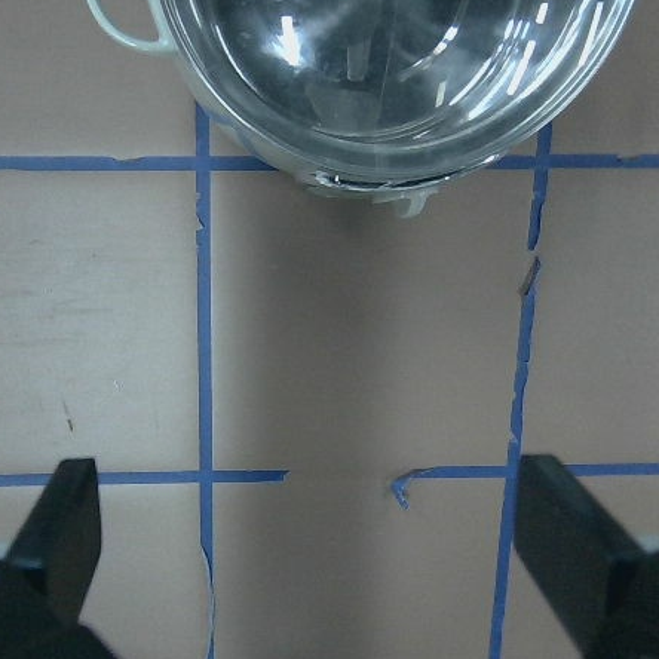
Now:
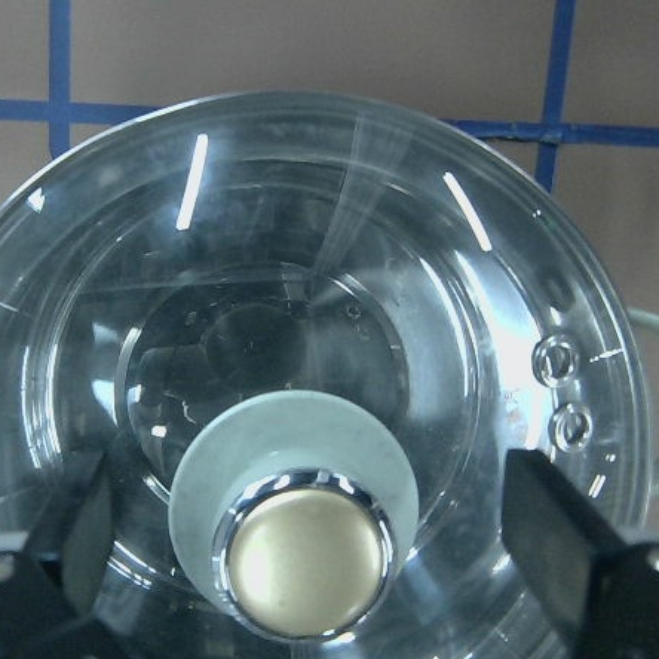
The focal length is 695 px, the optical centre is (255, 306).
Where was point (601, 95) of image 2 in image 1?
out of view
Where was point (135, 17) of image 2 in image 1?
out of view
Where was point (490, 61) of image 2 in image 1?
out of view
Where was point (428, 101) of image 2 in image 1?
out of view
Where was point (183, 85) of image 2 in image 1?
out of view
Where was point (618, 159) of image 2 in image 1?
out of view
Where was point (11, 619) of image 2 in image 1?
on the gripper
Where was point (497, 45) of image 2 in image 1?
out of view
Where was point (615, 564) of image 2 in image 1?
on the gripper
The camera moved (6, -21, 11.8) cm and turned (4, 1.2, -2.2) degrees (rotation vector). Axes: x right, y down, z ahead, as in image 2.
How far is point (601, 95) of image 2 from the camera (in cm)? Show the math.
Match in image 1: out of view, so can't triangulate
Depth: about 34.3 cm
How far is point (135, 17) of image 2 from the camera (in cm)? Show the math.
Match in image 1: out of view, so can't triangulate
Depth: about 32.7 cm
